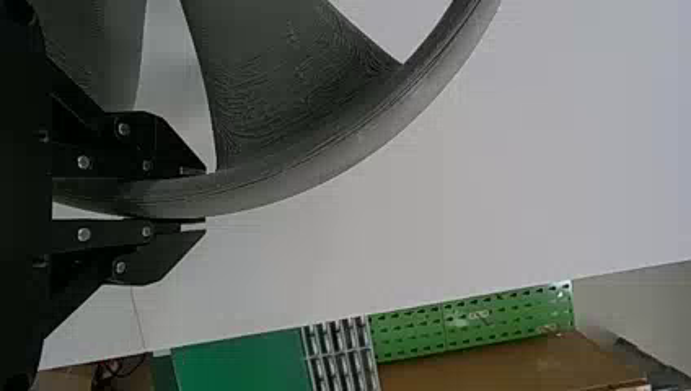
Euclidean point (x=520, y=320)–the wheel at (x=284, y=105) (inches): 56.9
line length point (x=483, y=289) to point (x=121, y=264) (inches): 14.4
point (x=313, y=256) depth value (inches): 15.1
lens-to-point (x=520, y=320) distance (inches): 51.9
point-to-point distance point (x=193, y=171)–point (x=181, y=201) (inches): 1.1
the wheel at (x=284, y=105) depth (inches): 5.6
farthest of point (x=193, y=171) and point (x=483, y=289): point (x=483, y=289)
